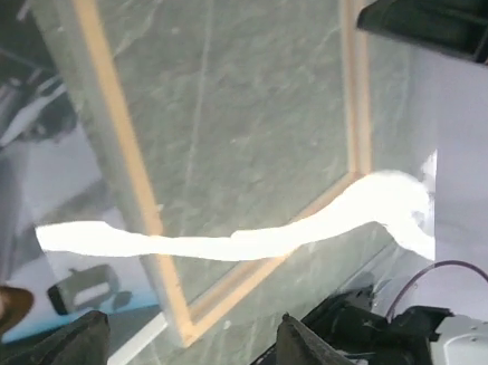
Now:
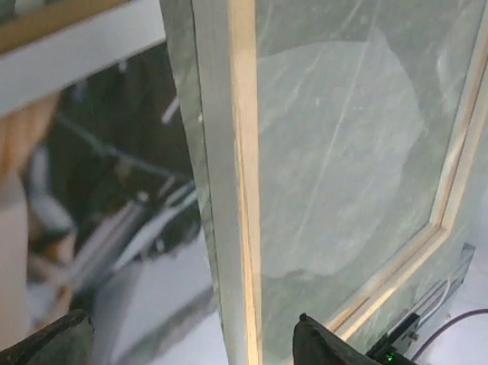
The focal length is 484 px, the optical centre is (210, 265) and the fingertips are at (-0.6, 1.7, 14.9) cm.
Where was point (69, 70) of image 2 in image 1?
out of view
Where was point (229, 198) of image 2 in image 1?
[101, 104]
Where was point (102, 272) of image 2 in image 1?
out of view
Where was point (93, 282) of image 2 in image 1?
out of view
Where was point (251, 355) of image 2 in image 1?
[168, 268]
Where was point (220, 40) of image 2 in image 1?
out of view
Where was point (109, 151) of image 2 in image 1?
out of view
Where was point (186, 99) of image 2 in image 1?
[43, 10]
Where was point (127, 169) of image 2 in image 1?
out of view
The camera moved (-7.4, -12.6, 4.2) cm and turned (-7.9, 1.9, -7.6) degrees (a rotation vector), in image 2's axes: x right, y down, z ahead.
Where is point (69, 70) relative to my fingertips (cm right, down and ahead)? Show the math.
Match in image 1: out of view, so can't triangulate
Depth by eye ≈ 16.3 cm
Right of the camera = (x - centre x) * depth / focal length = (69 - 210) * 16.3 / 484 = -4.7 cm
Down from the camera = (y - centre y) * depth / focal length = (70 - 265) * 16.3 / 484 = -6.6 cm
Offset = (right, down, depth) - fingertips = (-4.7, -6.6, 16.3) - (-0.6, 1.7, 14.9) = (-4.1, -8.3, 1.4) cm
Would the fingertips close on that exact spot? no
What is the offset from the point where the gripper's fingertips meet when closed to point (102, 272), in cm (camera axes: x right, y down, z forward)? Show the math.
Match in image 1: out of view, so can't triangulate
Depth by eye ≈ 21.6 cm
Right of the camera = (x - centre x) * depth / focal length = (102 - 210) * 21.6 / 484 = -4.8 cm
Down from the camera = (y - centre y) * depth / focal length = (272 - 265) * 21.6 / 484 = 0.3 cm
Offset = (right, down, depth) - fingertips = (-4.8, 0.3, 21.6) - (-0.6, 1.7, 14.9) = (-4.2, -1.4, 6.7) cm
Would the fingertips close on that exact spot? no
